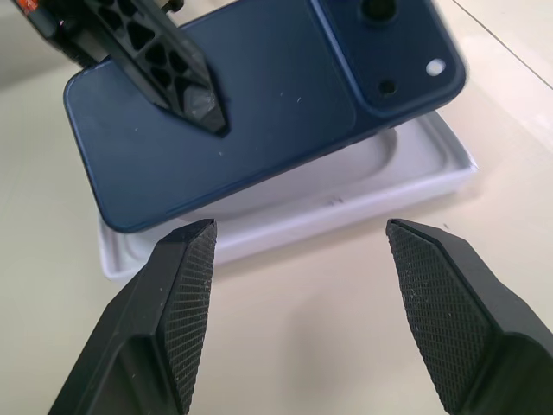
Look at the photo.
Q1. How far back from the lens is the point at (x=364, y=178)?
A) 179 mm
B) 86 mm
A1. A) 179 mm

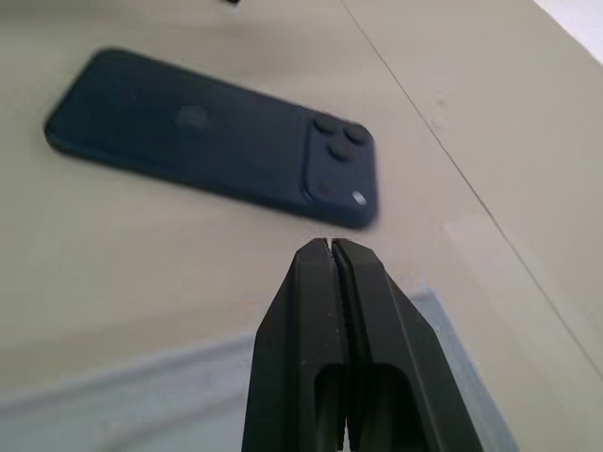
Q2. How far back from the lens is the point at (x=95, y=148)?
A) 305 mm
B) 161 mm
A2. B) 161 mm

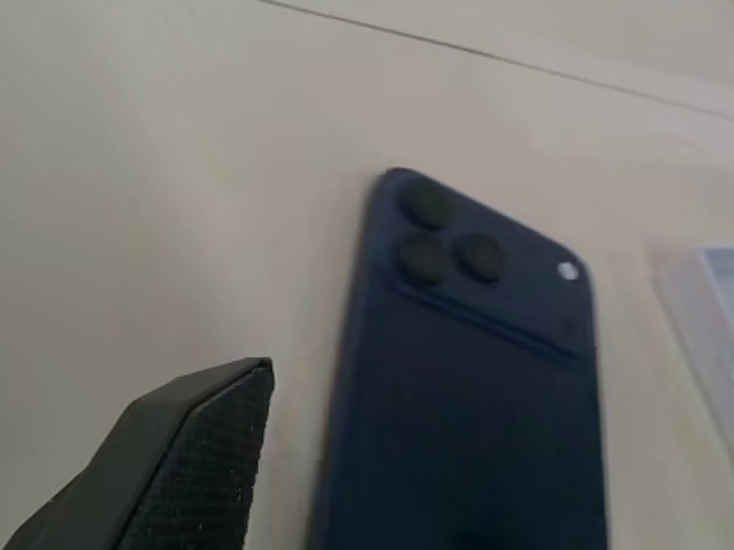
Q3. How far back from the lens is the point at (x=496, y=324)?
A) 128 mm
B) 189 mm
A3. B) 189 mm

